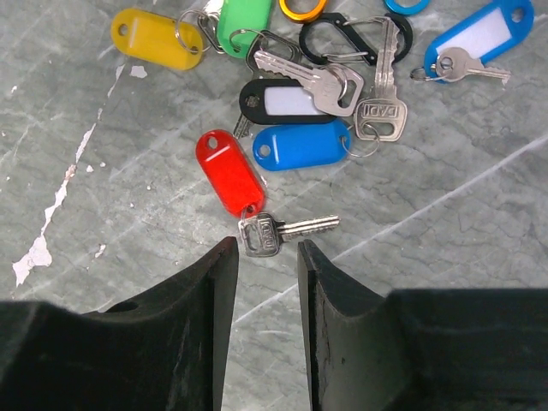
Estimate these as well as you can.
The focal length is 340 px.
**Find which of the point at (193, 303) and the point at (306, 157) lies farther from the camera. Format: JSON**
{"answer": "point at (306, 157)"}

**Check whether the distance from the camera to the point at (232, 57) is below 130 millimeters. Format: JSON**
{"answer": false}

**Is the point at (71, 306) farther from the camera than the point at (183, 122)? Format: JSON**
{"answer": true}

